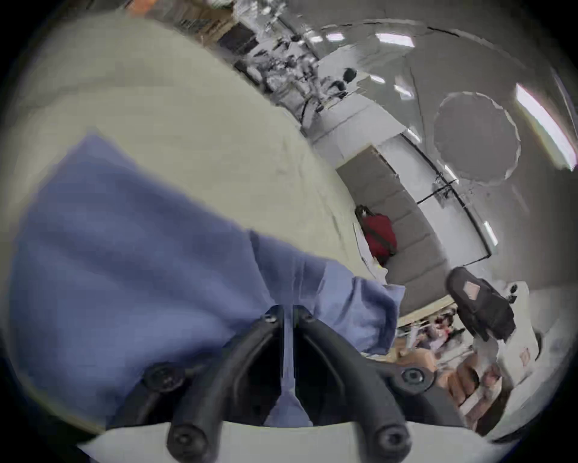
Input: Which of point (337, 247) or point (369, 176) is the shorter distance from the camera?
A. point (337, 247)
B. point (369, 176)
Output: A
Input: Estimate depth: point (301, 148).
A. 309 centimetres
B. 68 centimetres
C. 144 centimetres
D. 32 centimetres
Output: B
Input: Estimate the distance from the camera to point (350, 151).
A. 261 centimetres
B. 547 centimetres
Output: A
